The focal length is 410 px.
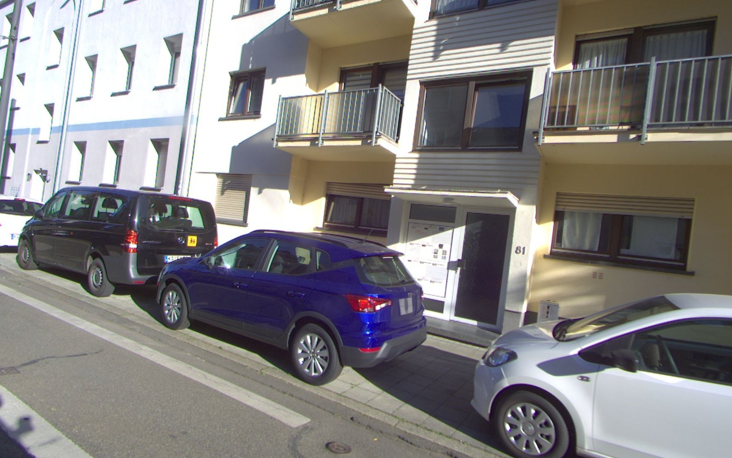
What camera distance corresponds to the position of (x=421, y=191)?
7.23 m

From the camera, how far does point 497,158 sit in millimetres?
7448

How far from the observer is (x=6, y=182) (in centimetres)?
1833

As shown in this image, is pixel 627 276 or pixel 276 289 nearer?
pixel 276 289

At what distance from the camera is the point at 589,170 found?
722cm

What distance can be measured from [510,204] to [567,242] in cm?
142

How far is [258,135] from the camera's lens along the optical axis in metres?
10.6

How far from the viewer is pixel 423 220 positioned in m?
8.39

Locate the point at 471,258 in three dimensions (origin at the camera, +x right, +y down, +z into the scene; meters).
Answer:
(1.99, 0.54, 7.77)

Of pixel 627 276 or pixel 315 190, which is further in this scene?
pixel 315 190

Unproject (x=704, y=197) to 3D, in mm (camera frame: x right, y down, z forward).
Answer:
(5177, -458, 6394)

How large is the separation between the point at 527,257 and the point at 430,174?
92.4 inches

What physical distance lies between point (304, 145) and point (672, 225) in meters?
6.82

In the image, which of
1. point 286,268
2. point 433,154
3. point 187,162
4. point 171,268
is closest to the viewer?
point 286,268

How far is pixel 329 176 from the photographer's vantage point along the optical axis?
10045 millimetres

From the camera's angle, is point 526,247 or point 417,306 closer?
point 417,306

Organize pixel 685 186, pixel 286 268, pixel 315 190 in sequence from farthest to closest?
pixel 315 190 > pixel 685 186 > pixel 286 268

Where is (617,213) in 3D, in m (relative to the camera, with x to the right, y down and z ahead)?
(4.22, -0.25, 6.98)

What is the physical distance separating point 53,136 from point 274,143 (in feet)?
40.0

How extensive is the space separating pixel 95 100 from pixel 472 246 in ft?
47.6

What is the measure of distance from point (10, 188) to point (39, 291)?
14865mm

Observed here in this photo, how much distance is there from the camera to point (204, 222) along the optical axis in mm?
7762

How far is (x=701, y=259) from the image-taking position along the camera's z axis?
6.33 m
